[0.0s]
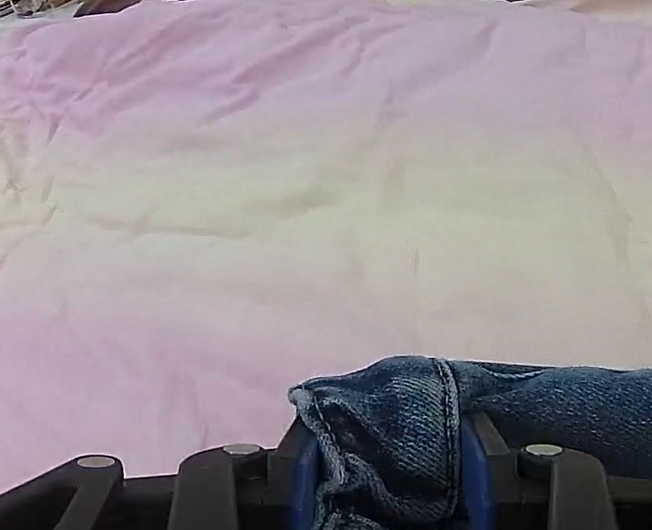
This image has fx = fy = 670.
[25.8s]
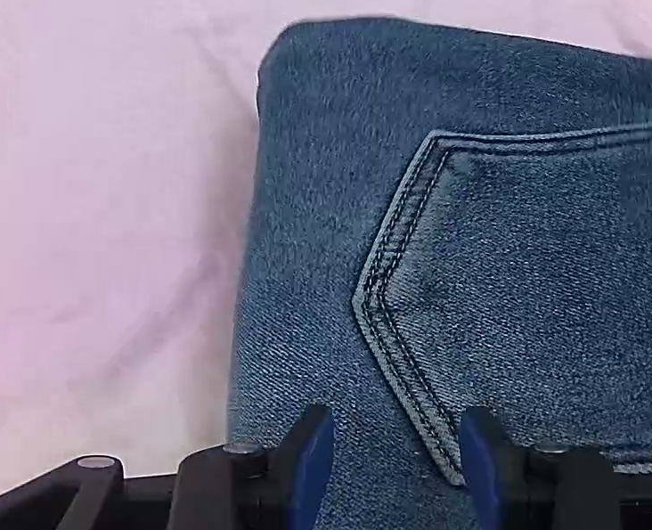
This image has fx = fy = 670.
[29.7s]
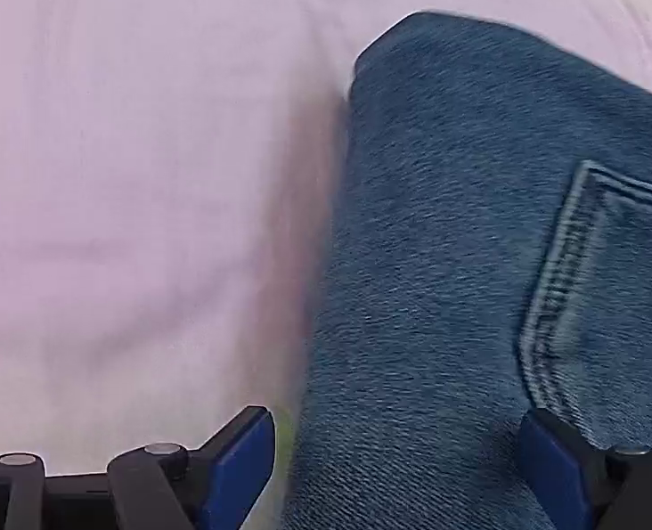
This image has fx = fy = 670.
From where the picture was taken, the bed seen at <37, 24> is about 21.4cm away.
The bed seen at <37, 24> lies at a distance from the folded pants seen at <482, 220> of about 17.1cm.
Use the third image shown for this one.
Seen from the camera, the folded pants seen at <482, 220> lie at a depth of 19.1cm.
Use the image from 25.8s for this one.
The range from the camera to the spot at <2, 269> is 25.5cm.
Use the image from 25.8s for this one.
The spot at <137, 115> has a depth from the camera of 30.0cm.
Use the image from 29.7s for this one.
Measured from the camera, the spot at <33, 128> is 19.6cm away.
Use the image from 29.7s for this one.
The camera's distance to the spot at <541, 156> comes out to 20.6cm.
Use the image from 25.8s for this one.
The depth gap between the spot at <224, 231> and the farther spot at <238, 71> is 4.8cm.
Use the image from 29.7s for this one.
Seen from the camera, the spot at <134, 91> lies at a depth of 21.8cm.
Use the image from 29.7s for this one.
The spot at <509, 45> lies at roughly 22.2cm from the camera.
